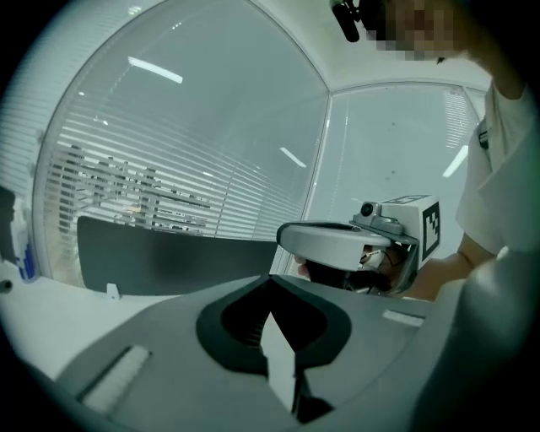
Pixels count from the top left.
The scene depth at the spot at 261,259 is 61.8cm.
The estimated depth of the spot at 223,238 from the camera is 46.7cm.
From the viewpoint of this photo, the spot at 207,146 is 35.9cm away.
Relative to the camera, the spot at 166,118 sits at a depth of 25.2cm.
The depth of the spot at 321,128 is 69.2cm.
The picture puts the spot at 313,130 at a depth of 65.7cm.
The range from the camera to the spot at 191,199 is 36.8cm.
